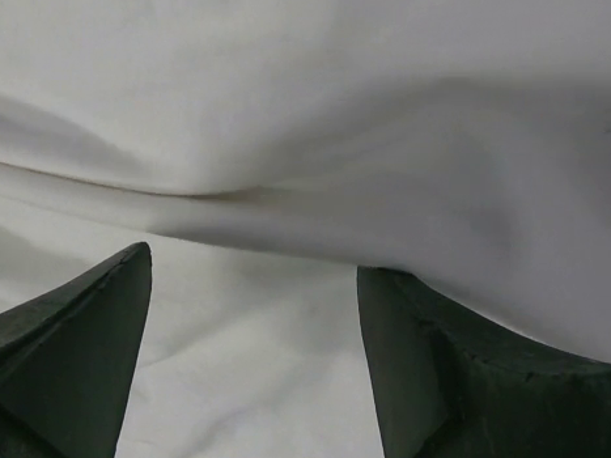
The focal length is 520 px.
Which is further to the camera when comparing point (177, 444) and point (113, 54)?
point (177, 444)

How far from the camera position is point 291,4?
0.123 metres

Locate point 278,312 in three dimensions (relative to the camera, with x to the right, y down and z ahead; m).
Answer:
(-0.010, 0.029, 0.181)

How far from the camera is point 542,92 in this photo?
0.384ft

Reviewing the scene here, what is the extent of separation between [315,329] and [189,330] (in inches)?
2.03

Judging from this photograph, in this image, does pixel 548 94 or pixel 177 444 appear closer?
pixel 548 94

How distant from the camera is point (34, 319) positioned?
0.088 meters

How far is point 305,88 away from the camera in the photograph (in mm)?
132

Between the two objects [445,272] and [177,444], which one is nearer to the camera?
[445,272]

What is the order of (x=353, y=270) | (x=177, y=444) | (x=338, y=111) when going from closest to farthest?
(x=338, y=111) → (x=353, y=270) → (x=177, y=444)

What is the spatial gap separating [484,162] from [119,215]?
0.382ft

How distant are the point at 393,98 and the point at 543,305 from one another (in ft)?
0.221

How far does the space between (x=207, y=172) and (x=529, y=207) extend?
0.089 metres

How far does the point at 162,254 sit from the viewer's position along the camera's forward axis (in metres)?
0.177

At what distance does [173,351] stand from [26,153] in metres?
0.095

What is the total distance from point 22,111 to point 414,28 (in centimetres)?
13.3

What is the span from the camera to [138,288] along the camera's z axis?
5.21 inches

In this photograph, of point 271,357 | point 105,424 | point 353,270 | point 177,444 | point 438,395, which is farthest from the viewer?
point 177,444

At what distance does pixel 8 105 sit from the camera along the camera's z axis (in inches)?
6.66

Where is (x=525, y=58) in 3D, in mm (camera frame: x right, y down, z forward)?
(48, -38, 114)

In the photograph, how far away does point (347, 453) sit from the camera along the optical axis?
0.682ft

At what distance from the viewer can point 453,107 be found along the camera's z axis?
0.414 feet

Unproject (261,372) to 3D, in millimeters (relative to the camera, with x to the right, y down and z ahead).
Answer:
(-17, 55, 201)
